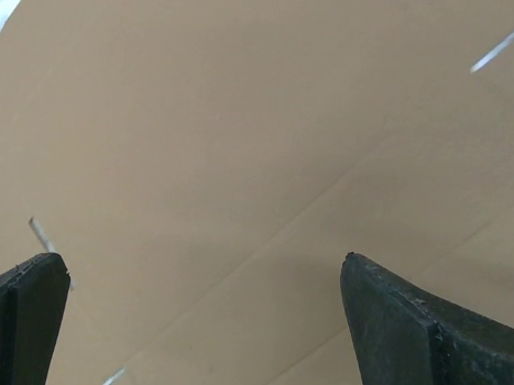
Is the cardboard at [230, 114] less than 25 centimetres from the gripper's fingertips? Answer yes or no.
yes
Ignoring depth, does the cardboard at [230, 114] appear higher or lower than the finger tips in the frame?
higher
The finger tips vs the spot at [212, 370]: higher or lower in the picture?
higher
